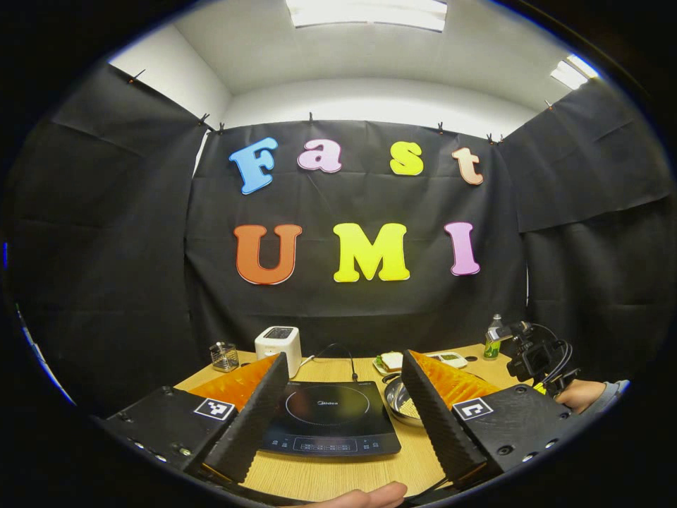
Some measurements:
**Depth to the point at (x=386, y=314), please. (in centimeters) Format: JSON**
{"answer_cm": 98.3}

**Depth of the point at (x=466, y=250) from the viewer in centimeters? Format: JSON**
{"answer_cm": 99.4}

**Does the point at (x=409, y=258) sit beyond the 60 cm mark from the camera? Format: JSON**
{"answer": true}

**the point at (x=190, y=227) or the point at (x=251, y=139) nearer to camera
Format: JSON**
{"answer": "point at (x=190, y=227)"}

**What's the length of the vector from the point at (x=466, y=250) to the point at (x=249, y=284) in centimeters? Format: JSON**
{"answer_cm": 106.9}

